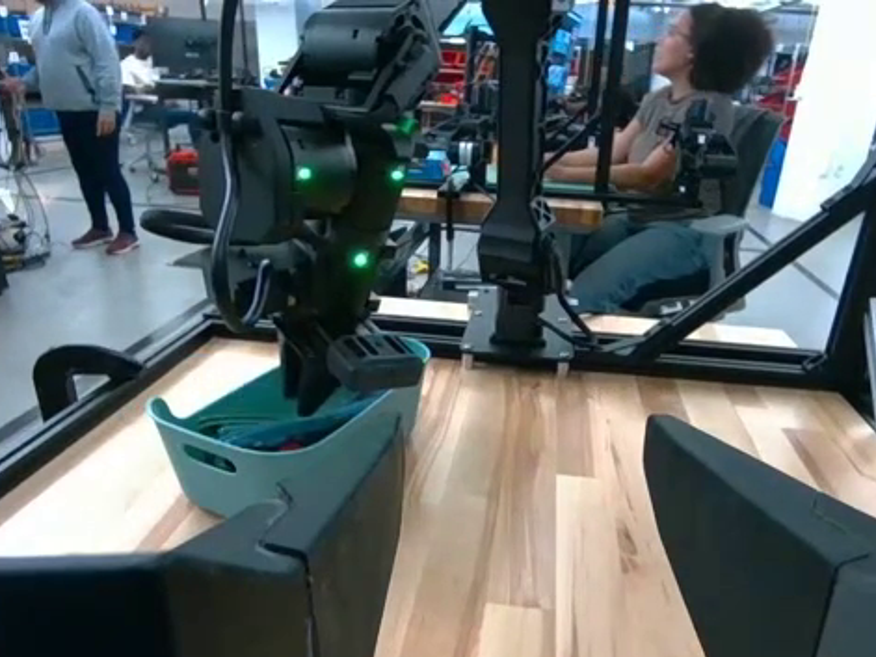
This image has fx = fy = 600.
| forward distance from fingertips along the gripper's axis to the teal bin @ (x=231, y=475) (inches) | 9 |
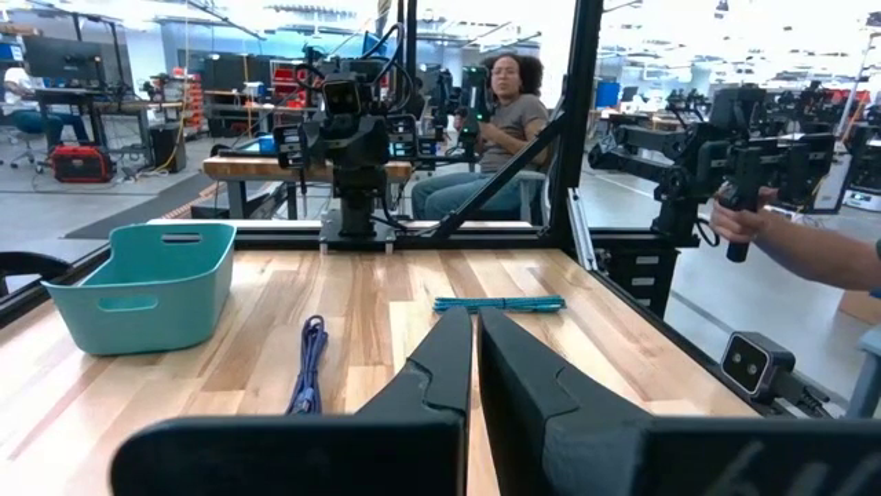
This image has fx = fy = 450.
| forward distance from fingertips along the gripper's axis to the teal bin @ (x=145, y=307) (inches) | 11 |
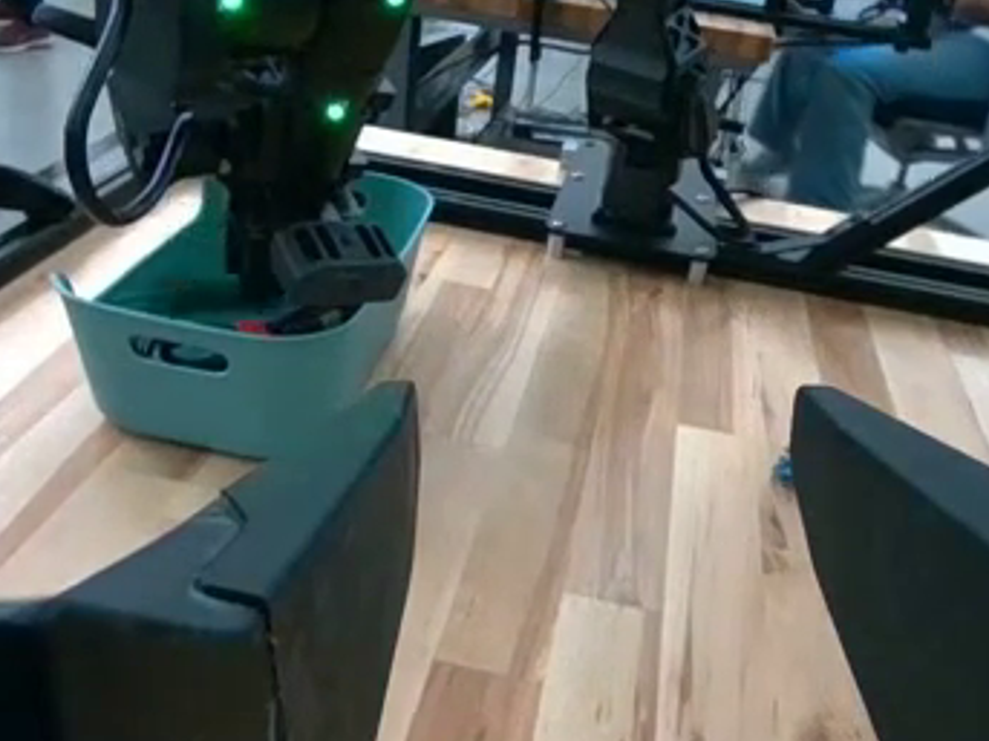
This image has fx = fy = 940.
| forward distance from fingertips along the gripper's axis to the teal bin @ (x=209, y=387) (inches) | 11 |
